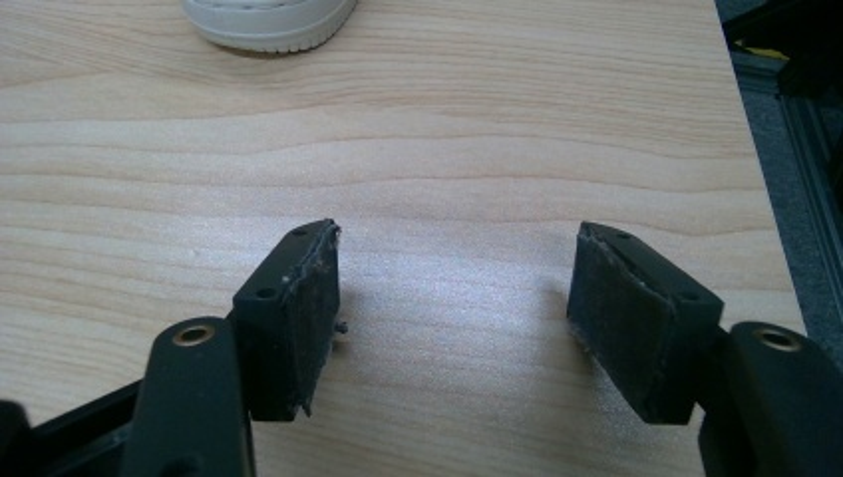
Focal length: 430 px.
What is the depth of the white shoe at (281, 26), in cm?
14.0
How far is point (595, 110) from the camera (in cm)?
14.0
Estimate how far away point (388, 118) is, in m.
0.138
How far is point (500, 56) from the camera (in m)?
0.152
